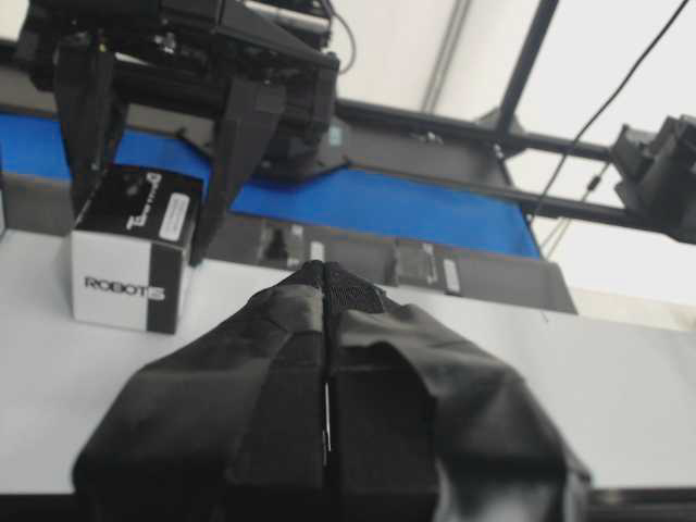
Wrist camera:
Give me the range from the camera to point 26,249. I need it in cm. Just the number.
36.2

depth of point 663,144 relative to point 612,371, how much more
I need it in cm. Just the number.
47.4

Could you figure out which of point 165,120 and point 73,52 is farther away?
point 165,120

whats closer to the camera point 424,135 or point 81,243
point 81,243

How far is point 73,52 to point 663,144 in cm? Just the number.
77.0

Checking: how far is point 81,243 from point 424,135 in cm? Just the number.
71.2

